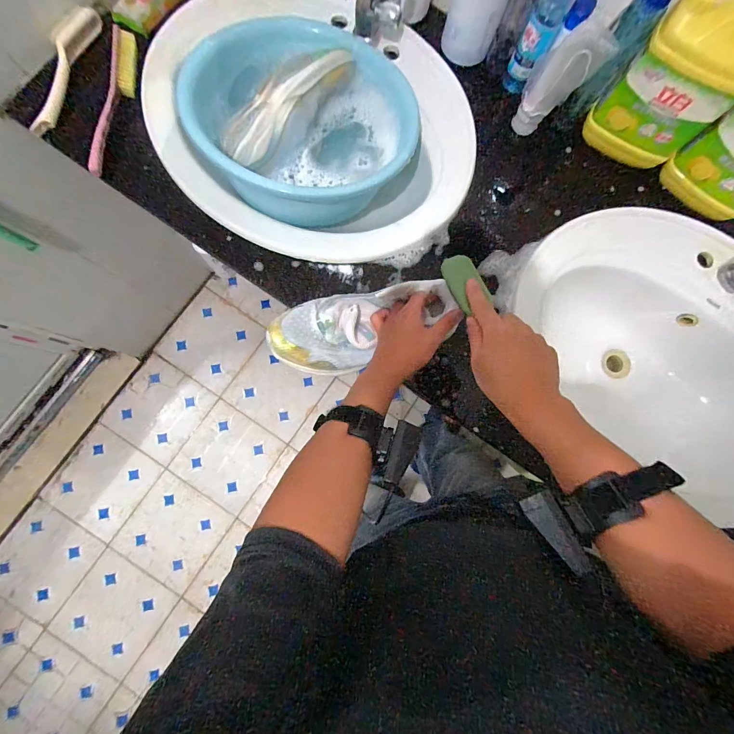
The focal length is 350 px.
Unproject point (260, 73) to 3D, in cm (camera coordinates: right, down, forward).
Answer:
(-17.0, -47.0, 56.6)

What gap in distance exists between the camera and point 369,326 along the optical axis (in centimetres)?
50.0

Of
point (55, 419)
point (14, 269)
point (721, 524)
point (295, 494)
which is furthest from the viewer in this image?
point (55, 419)

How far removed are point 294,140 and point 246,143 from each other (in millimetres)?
76

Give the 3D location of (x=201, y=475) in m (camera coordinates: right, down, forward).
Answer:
(-0.575, 0.378, 1.228)

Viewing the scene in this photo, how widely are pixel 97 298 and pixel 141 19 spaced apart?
0.736 meters

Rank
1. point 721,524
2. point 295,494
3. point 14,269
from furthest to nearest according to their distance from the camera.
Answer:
point 14,269
point 721,524
point 295,494

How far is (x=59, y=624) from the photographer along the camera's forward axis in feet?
3.776

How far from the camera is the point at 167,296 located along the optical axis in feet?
3.879

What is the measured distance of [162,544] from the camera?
1180 millimetres

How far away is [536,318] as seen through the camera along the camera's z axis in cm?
57.8

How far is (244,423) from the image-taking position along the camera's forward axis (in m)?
1.262

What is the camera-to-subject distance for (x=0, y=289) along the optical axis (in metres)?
0.827

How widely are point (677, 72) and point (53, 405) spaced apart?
1.658m

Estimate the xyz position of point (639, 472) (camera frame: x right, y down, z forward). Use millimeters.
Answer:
(217, 84, 282)

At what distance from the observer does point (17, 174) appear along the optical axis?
69.2 centimetres

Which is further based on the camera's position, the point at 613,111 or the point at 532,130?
the point at 532,130

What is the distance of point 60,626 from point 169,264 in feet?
4.037

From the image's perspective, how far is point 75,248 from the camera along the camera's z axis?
0.895 m

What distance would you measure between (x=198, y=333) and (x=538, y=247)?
1119mm

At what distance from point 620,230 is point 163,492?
1.426 meters

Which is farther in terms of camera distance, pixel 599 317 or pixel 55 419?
pixel 55 419
